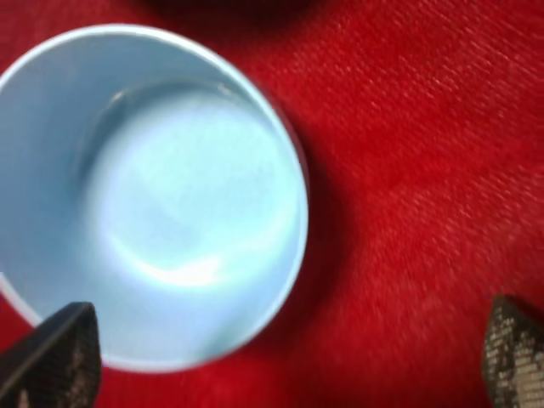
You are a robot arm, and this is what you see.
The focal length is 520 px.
side shift to align with the bowl at (150,195) - left: 5.0 cm
gripper approach distance the bowl at (150,195) - 10.1 cm
